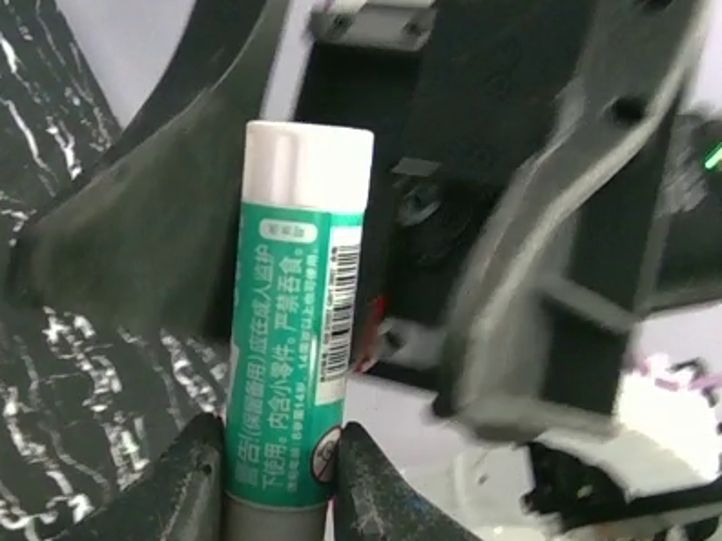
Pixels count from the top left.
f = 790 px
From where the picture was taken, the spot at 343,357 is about 12 centimeters away.
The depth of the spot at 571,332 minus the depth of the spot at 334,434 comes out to 4 centimeters.
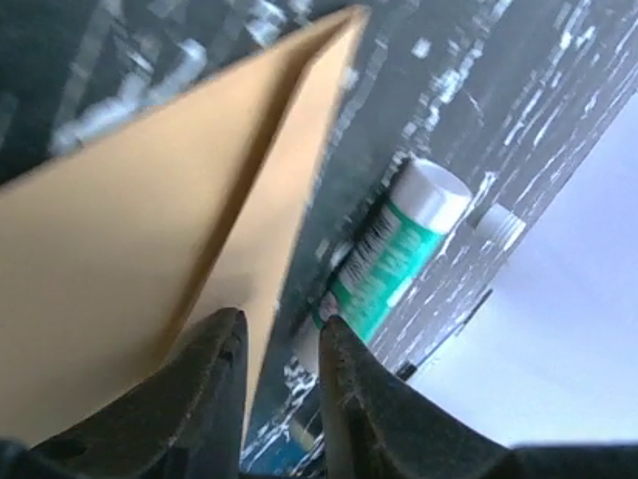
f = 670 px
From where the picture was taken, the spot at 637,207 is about 71 centimeters away.
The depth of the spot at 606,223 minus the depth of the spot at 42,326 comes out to 64 centimeters.
